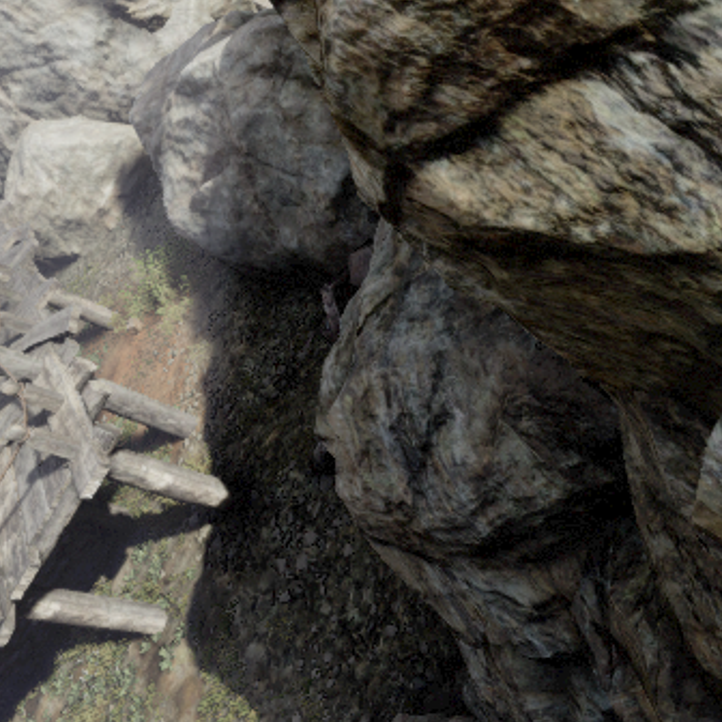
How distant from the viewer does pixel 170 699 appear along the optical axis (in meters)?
10.3

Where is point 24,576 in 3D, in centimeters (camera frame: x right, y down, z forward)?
(-392, 257, 914)

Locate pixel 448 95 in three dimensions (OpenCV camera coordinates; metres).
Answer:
(0.19, -0.56, 1.43)

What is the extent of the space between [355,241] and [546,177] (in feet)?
28.6

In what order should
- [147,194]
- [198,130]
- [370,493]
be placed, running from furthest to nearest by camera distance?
[147,194] → [198,130] → [370,493]

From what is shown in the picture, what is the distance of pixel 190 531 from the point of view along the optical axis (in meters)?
11.5

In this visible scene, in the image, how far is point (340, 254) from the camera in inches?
410

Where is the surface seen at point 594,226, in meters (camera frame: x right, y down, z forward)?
(0.48, -0.28, 1.35)

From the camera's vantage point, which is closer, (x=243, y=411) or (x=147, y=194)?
(x=243, y=411)

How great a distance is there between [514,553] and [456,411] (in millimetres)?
1094

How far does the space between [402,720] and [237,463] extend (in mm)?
5213

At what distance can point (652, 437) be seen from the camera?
92.6 inches

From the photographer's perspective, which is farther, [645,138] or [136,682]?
[136,682]

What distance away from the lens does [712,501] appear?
1.43m

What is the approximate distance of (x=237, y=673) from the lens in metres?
9.60

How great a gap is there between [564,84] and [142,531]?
1221cm

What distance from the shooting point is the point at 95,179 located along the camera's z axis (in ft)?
57.8

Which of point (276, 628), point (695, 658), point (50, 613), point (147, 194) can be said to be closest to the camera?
point (695, 658)

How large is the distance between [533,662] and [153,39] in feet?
53.1

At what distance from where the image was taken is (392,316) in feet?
18.7

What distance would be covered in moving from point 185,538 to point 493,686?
7.01m

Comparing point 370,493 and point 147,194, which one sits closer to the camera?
point 370,493

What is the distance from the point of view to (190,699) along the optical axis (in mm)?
10044
